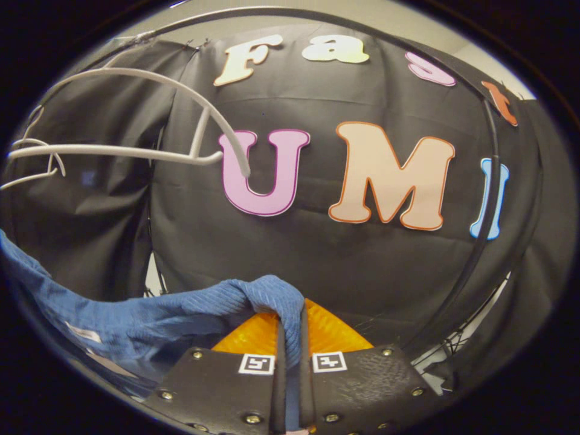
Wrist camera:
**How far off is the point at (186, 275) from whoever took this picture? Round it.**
Depth: 0.67 m.

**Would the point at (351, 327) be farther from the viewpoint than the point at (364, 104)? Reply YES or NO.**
YES.

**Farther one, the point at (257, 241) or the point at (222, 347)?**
The point at (257, 241).

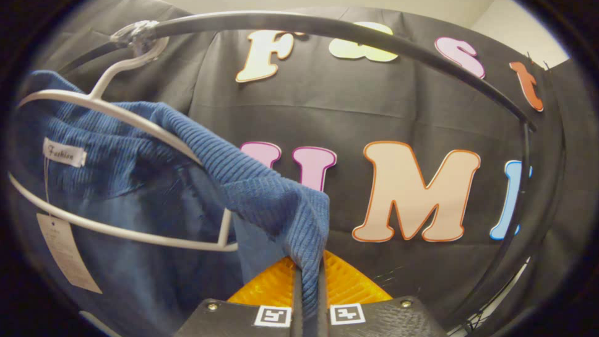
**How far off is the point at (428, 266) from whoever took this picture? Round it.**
Depth: 0.42 m.

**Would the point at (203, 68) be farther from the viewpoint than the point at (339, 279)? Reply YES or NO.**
YES.

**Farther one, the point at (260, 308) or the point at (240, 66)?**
The point at (240, 66).

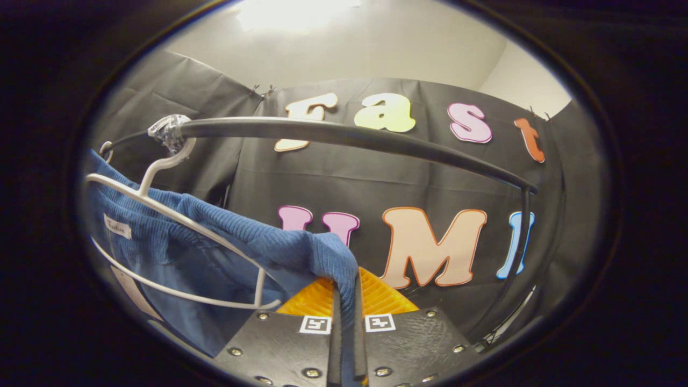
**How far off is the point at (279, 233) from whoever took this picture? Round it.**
Depth: 0.12 m.

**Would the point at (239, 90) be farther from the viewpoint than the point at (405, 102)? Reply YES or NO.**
YES.

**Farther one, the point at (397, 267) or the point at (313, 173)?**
The point at (313, 173).

